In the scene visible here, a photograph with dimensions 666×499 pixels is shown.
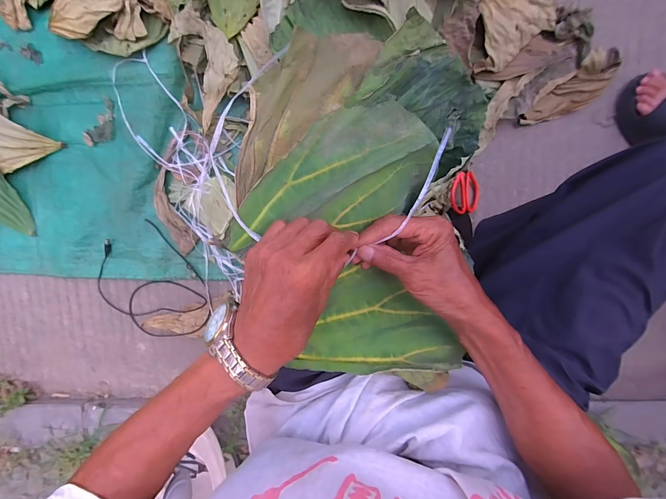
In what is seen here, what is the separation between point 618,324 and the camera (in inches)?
13.00

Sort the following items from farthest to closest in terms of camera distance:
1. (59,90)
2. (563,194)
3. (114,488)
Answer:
(59,90)
(563,194)
(114,488)

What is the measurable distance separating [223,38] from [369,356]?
0.632m

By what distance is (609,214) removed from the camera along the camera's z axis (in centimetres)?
33.9

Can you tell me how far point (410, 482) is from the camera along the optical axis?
0.240 meters

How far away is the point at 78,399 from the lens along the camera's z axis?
0.775 meters

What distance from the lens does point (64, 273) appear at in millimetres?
727

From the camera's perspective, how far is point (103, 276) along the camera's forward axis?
0.731 m

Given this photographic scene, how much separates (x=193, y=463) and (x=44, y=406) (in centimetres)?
39.3

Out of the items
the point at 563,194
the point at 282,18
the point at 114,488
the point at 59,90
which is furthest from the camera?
the point at 59,90

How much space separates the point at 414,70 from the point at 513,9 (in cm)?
53.1

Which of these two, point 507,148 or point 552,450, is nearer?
point 552,450

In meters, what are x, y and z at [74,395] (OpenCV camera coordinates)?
(-0.652, 0.369, 0.774)

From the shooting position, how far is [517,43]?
25.09 inches

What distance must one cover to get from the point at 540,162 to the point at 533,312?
48.8 centimetres

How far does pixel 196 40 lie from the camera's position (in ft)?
2.049

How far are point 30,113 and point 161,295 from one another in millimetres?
495

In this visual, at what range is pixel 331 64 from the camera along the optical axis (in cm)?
26.6

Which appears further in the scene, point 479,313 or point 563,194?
point 563,194

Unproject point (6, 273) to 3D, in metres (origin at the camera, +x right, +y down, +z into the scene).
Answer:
(-0.774, 0.057, 0.731)

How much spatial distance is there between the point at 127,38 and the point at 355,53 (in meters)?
0.637

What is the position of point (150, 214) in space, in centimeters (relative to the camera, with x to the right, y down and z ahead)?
(-41.9, -8.0, 71.6)

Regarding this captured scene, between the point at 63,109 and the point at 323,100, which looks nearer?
the point at 323,100
